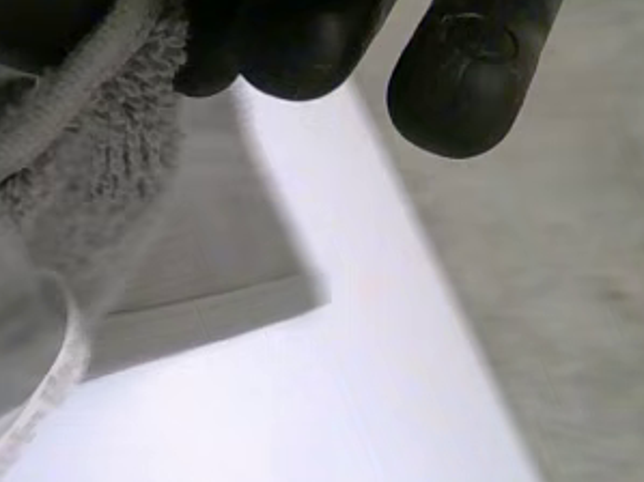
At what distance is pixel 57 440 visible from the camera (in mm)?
283

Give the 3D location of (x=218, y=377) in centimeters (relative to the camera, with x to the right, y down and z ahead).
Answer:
(-4.6, 6.0, 37.7)

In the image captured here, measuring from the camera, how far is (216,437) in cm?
35.9

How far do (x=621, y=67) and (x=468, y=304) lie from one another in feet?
0.679

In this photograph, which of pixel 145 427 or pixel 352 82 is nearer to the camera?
pixel 145 427

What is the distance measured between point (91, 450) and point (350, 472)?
0.582ft

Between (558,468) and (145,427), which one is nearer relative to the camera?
(145,427)

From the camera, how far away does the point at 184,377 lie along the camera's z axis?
35.7cm

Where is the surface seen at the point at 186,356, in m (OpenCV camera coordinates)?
(-0.059, 0.049, 0.365)

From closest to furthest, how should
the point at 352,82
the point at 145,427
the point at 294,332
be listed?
the point at 145,427 → the point at 294,332 → the point at 352,82

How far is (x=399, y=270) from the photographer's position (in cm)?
61.4

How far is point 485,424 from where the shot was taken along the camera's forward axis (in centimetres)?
63.7

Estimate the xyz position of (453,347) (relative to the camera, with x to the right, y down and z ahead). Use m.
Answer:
(0.092, 0.075, 0.643)

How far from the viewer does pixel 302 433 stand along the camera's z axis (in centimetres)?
41.8

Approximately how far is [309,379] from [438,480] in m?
0.130

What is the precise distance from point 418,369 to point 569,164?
0.625 ft

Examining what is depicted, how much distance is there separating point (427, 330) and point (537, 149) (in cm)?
15.5

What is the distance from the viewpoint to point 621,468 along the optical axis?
26.53 inches

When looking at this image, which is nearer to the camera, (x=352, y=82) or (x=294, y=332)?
(x=294, y=332)

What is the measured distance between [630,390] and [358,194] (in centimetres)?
24.2

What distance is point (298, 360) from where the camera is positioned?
0.443 m

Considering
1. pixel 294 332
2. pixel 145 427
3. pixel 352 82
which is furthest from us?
pixel 352 82

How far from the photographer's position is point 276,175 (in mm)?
511
